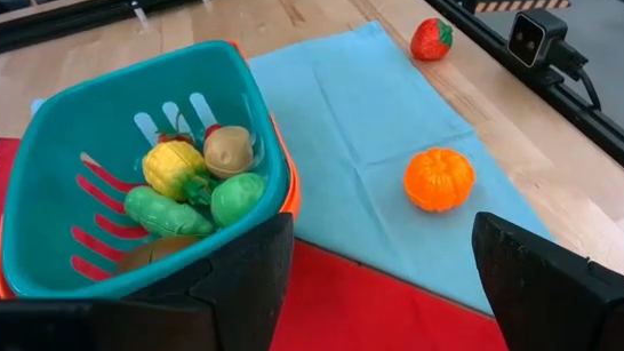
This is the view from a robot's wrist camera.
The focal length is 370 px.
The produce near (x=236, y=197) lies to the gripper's left.
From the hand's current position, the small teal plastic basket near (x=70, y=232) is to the left.
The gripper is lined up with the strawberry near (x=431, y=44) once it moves eight centimetres to the right and four centimetres up.
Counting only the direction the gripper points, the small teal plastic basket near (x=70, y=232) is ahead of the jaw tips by twelve centimetres.
